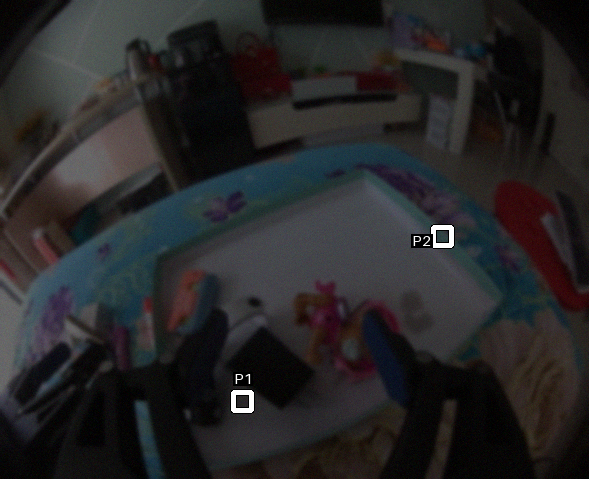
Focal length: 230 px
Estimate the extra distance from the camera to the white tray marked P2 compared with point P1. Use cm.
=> roughly 4.1 cm
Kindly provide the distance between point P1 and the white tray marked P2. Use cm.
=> roughly 24.0 cm
